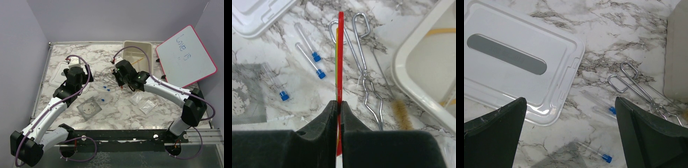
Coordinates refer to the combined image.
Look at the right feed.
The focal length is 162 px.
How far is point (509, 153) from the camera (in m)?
0.11
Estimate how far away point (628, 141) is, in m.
0.11
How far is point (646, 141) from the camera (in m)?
0.09
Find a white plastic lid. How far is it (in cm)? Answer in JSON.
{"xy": [464, 67], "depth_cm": 31.4}
